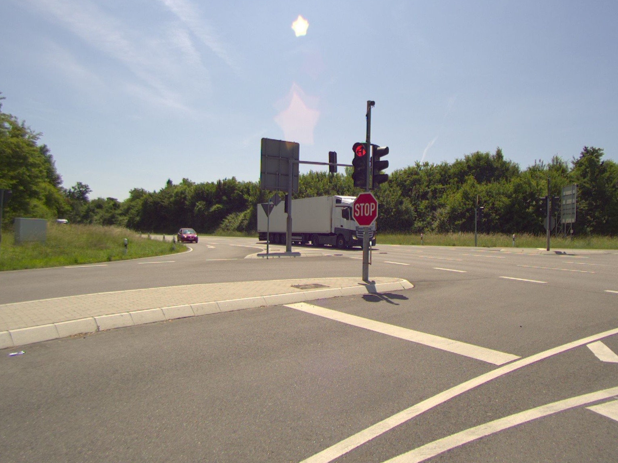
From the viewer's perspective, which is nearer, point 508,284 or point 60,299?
point 60,299

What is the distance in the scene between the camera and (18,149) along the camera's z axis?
25.4 meters

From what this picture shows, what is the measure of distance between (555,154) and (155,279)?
56.7m

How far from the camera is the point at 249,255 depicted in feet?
65.6

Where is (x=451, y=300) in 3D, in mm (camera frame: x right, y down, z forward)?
(2994, 1404, 8242)

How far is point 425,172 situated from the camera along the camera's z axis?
60.6 m

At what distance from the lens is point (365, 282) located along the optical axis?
996 centimetres

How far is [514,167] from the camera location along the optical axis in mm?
54442

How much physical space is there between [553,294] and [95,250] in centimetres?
2024

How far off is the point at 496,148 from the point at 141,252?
52.8 meters

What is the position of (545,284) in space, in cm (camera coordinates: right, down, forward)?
(647, 140, 1066)

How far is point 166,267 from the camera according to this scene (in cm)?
1399

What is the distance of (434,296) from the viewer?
8.61 metres

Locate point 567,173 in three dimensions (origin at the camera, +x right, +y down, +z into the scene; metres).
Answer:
(34.04, -7.29, 51.15)

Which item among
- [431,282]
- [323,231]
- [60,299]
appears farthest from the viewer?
[323,231]

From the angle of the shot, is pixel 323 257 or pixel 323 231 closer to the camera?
pixel 323 257

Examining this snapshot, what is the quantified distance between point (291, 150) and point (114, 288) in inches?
672

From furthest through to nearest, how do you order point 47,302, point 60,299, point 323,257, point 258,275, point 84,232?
1. point 84,232
2. point 323,257
3. point 258,275
4. point 60,299
5. point 47,302

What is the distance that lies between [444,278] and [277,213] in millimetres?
27632

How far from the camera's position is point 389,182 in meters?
59.9

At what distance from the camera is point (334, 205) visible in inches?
1199

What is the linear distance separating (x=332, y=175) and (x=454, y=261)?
49696 millimetres

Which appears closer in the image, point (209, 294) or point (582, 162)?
point (209, 294)
